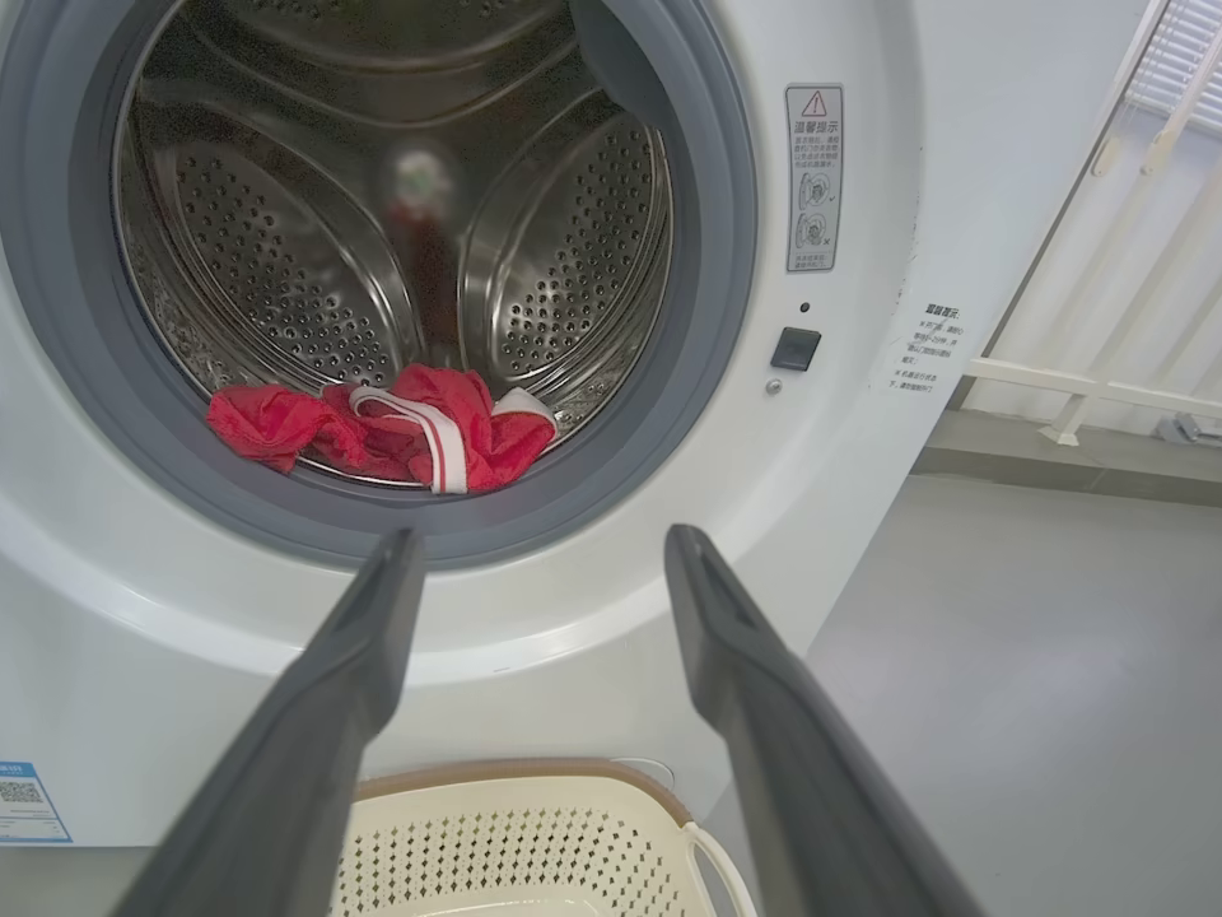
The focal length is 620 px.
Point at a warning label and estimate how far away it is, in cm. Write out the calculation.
Pixel: (815, 177)
Edge pixels: (815, 84), (815, 271)
Apparent span = 271 − 84 = 187 px
Actual span ≈ 8.4 cm
Distance from the camera = focal length × actual span ÷ apparent span = 620 × 8.4 ÷ 187 = 27.9 cm
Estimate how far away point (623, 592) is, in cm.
41.5
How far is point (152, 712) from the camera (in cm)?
39.3
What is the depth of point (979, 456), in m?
1.440
